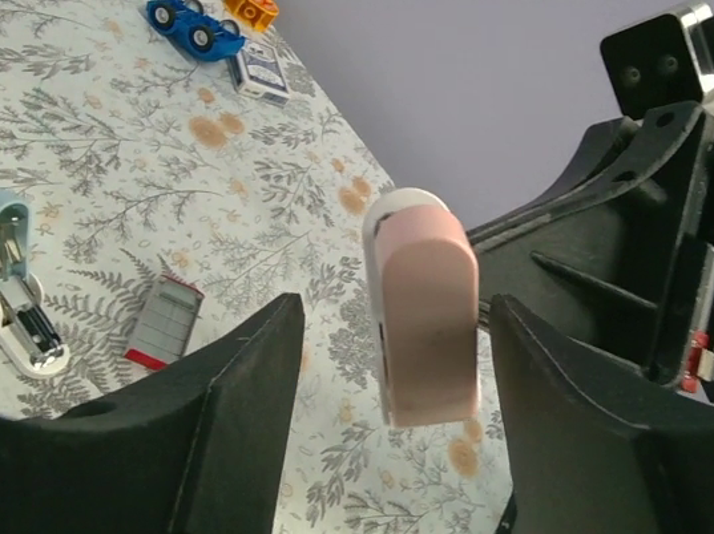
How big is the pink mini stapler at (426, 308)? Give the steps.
Physical size ≈ 5.9 cm
Endpoints: (413, 189), (439, 422)
Apparent size = √((439 - 413)² + (422 - 189)²) = 234 px
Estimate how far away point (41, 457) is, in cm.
4.5
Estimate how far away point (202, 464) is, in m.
0.074
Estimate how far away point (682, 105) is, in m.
0.206
